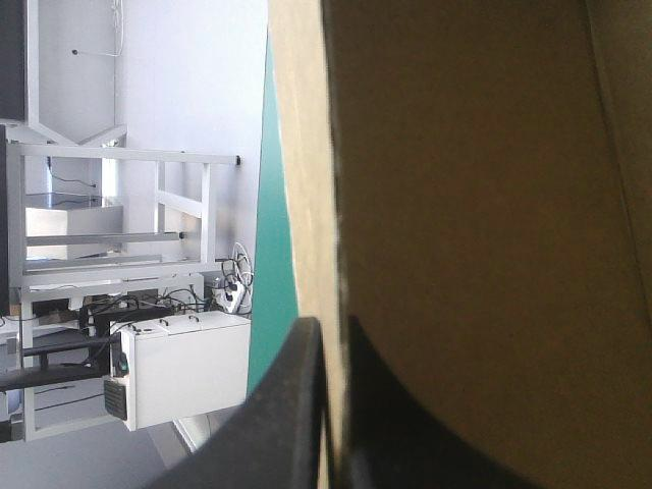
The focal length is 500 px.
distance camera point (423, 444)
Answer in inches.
It's roughly 2.7 inches from the lens.
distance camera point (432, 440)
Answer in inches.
It's roughly 2.7 inches from the lens.
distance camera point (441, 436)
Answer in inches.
It's roughly 2.7 inches from the lens.
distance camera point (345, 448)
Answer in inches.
It's roughly 2.8 inches from the lens.
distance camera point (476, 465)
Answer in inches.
It's roughly 2.4 inches from the lens.
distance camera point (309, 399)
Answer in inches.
It's roughly 3.2 inches from the lens.
